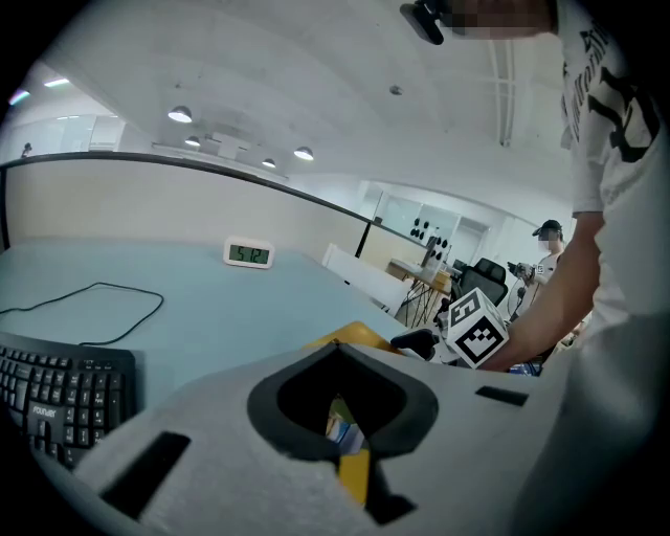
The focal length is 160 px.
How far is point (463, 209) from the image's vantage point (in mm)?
3494

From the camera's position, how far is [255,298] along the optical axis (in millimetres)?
312

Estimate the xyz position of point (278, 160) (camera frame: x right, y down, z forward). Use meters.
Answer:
(-2.189, -4.307, 5.570)

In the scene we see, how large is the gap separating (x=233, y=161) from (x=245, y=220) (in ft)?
21.482

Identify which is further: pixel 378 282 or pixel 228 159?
pixel 228 159

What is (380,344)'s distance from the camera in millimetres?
303

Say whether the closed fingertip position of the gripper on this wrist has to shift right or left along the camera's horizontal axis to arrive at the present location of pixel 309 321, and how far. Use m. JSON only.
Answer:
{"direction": "left", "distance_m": 0.055}

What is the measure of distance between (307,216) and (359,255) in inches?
20.62

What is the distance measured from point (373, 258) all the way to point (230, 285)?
1.077 m

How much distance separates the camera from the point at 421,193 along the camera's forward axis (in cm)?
393.4

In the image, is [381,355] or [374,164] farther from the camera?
[374,164]

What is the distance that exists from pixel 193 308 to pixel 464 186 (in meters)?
3.643

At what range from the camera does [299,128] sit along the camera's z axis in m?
3.852

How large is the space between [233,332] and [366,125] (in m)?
4.893

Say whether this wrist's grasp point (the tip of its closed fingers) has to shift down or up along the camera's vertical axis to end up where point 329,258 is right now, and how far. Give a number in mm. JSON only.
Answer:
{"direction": "up", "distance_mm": 87}

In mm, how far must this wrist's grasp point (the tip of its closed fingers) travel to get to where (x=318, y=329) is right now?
202

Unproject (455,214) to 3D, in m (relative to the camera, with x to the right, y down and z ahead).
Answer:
(3.608, -1.517, 3.806)

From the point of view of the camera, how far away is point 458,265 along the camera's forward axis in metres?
4.092

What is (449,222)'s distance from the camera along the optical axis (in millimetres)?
3952

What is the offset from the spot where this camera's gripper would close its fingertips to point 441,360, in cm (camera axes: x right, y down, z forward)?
(15.0, 8.5, 7.2)

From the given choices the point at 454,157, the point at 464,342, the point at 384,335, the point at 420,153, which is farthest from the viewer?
the point at 420,153

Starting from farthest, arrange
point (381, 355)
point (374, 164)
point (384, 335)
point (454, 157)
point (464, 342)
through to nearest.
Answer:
1. point (374, 164)
2. point (454, 157)
3. point (384, 335)
4. point (464, 342)
5. point (381, 355)

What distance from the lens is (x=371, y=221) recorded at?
1.038 m

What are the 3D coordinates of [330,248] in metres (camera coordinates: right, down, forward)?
(-0.010, -0.074, 0.670)

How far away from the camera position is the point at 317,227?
77.2cm

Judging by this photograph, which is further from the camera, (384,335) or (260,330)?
(384,335)

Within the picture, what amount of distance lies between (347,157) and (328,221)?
4.261m
